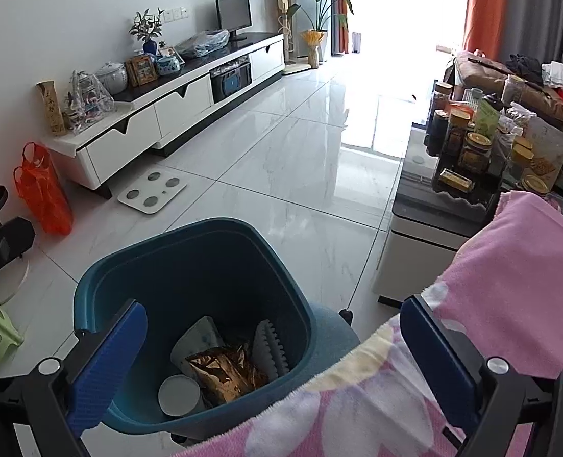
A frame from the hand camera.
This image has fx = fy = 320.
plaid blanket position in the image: Can't see any plaid blanket
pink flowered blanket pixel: (x=498, y=311)
